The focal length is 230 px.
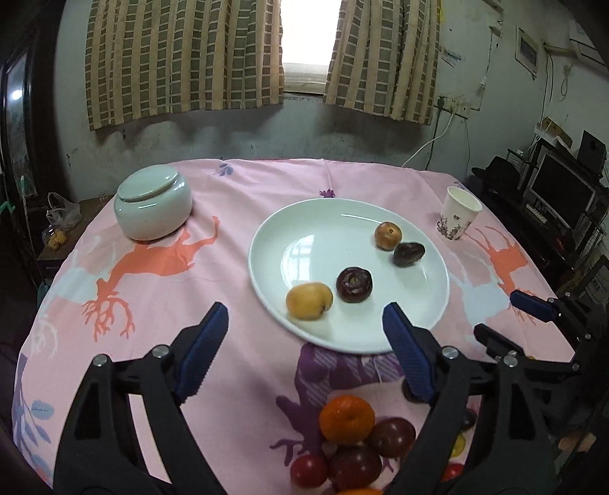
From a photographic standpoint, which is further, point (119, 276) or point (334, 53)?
point (334, 53)

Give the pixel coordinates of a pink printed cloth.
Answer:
[160,274]

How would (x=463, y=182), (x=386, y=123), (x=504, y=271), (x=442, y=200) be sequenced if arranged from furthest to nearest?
1. (x=463, y=182)
2. (x=386, y=123)
3. (x=442, y=200)
4. (x=504, y=271)

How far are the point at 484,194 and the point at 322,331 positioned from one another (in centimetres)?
123.8

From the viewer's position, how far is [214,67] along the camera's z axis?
1.841ft

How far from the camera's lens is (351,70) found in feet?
2.23

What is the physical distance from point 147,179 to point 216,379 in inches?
11.42

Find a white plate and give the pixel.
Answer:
[312,229]

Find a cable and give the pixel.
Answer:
(432, 145)

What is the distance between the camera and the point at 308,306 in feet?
0.69

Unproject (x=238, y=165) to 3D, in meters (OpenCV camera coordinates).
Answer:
(-0.147, -0.170, 0.490)

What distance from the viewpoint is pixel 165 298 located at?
0.24 meters

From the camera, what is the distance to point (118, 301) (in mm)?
217

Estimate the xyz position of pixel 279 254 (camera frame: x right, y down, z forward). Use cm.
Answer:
(-3.2, 1.7, 30.1)

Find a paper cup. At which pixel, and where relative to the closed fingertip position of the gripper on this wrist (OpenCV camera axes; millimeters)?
(458, 214), offset (250, -78, 188)

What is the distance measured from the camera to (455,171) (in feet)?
3.46

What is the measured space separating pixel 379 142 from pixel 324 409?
3.463 ft

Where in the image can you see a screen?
(559, 190)

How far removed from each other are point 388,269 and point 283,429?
0.23 meters

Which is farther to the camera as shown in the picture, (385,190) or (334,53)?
(334,53)

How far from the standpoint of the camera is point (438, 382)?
0.06 metres

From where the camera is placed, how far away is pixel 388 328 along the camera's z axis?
10.7cm
